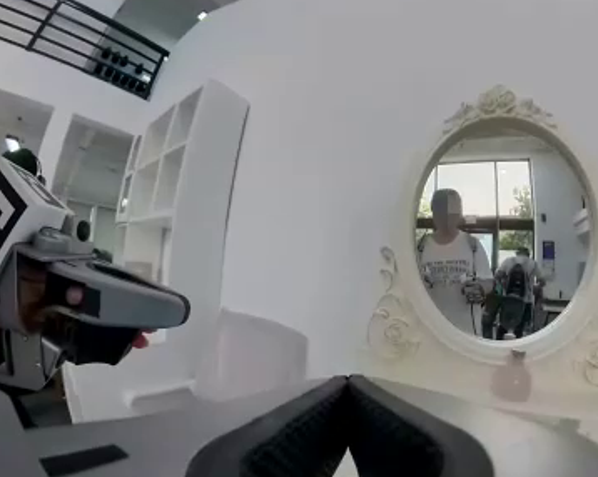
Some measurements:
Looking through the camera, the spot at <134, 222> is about 55 inches away.
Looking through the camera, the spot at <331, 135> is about 35 inches away.
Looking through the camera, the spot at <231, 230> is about 46 inches away.
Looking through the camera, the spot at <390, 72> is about 30 inches away.
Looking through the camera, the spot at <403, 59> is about 29 inches away.
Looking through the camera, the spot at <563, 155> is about 16 inches away.
